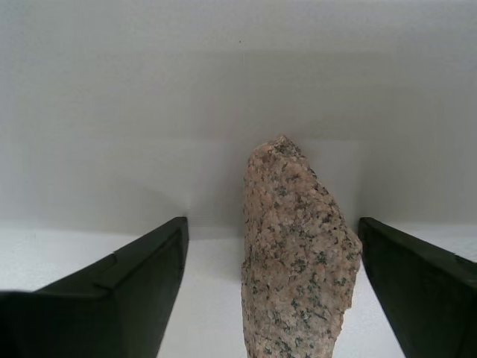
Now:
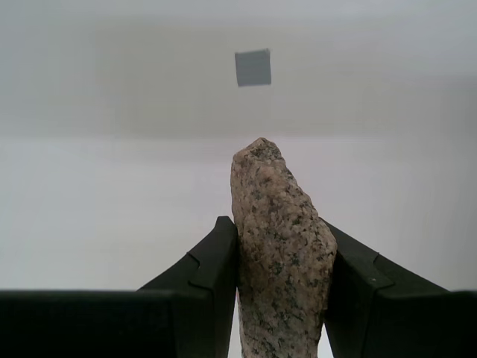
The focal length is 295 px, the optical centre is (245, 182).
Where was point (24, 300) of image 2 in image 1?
on the gripper
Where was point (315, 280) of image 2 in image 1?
on the gripper
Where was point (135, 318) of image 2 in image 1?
on the gripper
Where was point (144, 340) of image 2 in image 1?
on the gripper
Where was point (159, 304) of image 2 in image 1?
on the gripper
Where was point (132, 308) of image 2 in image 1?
on the gripper
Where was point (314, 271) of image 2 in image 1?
on the gripper
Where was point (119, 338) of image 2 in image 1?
on the gripper
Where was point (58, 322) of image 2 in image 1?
on the gripper
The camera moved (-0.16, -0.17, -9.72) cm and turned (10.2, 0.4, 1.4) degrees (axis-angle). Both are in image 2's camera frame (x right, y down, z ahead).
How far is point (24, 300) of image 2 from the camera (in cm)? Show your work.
Same point in image 1: it moves with the camera, so can't triangulate
Depth by eye ≈ 3.5 cm
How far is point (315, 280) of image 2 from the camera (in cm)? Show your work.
Same point in image 1: it moves with the camera, so can't triangulate
Depth by eye ≈ 7.3 cm
